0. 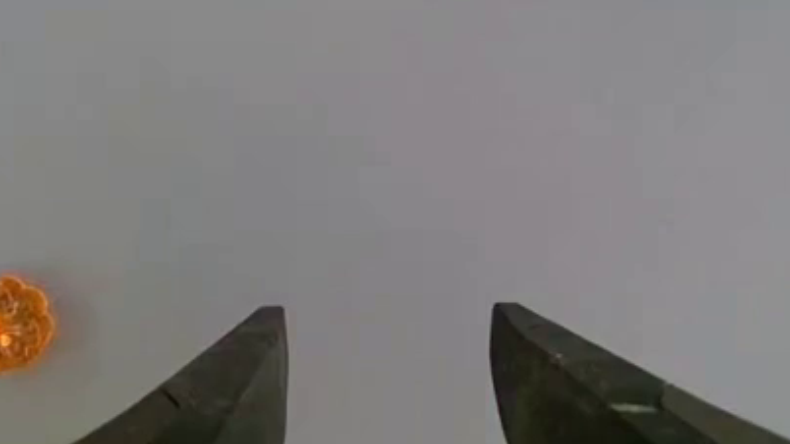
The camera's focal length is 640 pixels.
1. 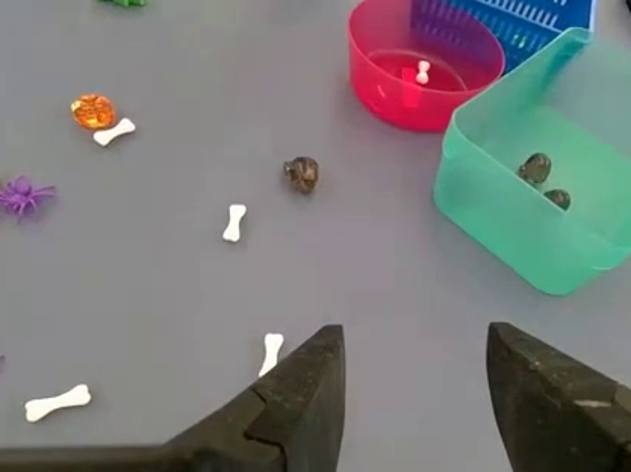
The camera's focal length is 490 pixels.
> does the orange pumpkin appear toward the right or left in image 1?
left
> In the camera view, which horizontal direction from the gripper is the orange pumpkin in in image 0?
left
